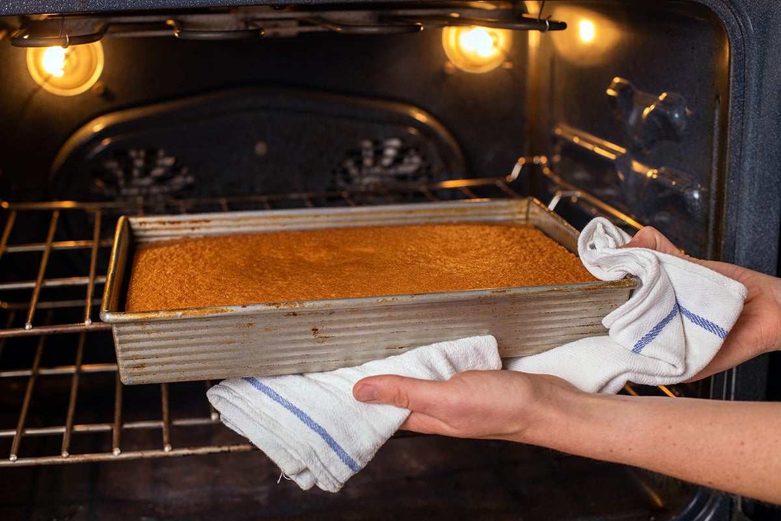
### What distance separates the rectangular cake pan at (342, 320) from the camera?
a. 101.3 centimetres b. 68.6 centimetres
b.

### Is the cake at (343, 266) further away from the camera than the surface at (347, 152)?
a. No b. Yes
a.

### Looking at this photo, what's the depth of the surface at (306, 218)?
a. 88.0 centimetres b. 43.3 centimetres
a.

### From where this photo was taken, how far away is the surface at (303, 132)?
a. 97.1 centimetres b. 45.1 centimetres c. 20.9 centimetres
a.

